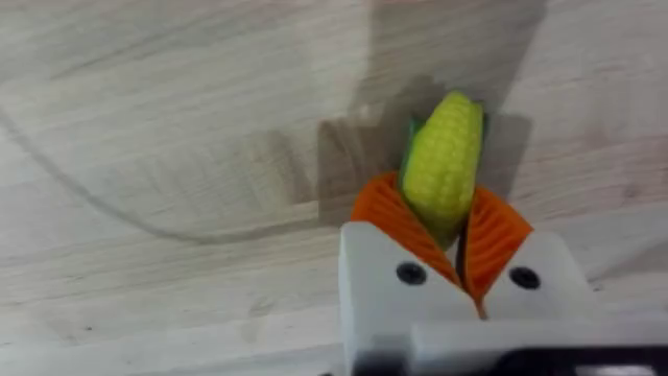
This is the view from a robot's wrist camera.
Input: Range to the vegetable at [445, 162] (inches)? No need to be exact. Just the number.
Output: 7
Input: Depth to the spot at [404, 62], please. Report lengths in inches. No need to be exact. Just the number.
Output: 7
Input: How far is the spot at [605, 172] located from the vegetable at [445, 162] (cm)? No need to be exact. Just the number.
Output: 10
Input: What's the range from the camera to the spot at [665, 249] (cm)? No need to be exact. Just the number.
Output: 23
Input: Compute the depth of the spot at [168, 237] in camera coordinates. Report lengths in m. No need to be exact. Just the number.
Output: 0.22
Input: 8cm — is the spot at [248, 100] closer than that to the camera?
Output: No.
